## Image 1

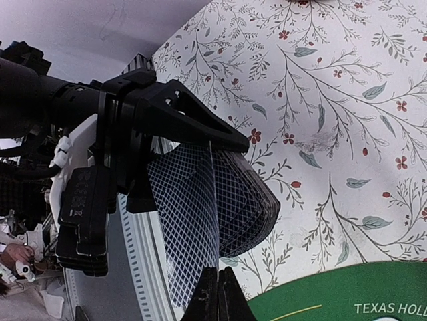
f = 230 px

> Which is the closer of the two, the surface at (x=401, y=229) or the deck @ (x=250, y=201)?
The deck @ (x=250, y=201)
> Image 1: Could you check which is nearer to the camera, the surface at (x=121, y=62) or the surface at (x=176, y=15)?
The surface at (x=176, y=15)
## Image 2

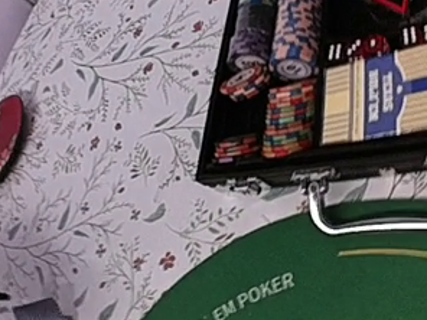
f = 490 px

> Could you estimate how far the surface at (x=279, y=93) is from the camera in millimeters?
362 mm
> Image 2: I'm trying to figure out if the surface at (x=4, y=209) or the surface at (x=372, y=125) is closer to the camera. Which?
The surface at (x=372, y=125)
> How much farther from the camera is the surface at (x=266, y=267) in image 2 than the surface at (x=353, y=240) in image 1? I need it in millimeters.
165 mm
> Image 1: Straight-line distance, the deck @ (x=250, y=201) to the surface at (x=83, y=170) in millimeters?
91 mm
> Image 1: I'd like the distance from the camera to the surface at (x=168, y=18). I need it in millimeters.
492 mm
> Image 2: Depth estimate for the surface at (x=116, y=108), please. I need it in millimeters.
554 mm
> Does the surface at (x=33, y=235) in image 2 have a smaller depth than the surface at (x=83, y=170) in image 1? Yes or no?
No
